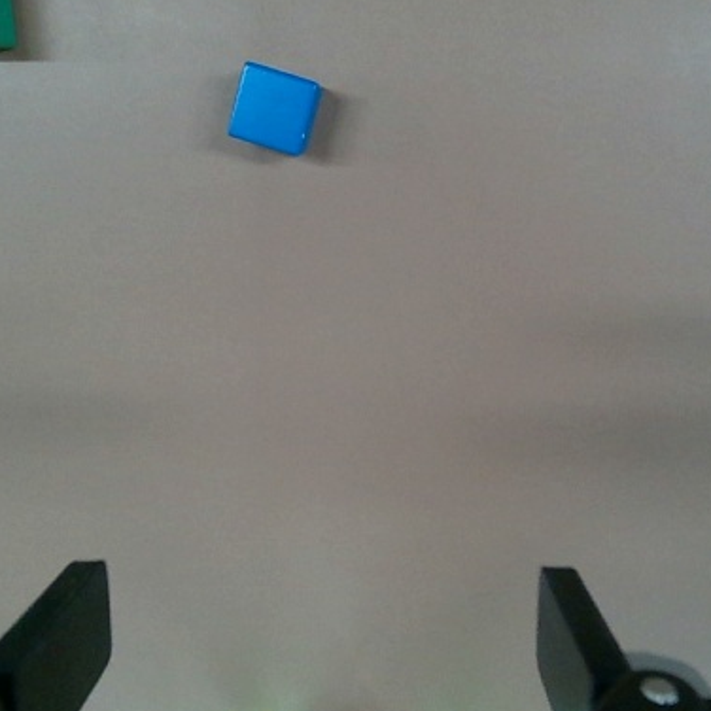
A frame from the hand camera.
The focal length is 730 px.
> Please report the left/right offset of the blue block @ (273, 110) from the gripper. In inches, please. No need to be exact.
Left by 2 inches.
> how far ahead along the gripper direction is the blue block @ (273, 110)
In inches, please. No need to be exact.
13 inches.
